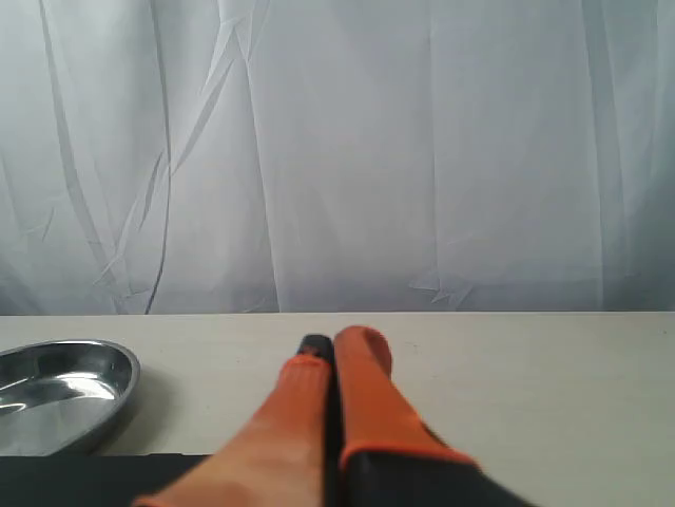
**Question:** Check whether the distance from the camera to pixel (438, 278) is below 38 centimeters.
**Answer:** nope

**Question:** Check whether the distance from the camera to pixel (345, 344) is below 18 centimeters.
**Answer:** yep

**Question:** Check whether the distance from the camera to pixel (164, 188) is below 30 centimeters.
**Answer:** nope

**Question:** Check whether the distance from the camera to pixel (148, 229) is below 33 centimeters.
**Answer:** nope

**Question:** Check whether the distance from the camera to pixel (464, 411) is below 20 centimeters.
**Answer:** nope

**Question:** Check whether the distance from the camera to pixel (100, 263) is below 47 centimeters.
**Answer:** nope

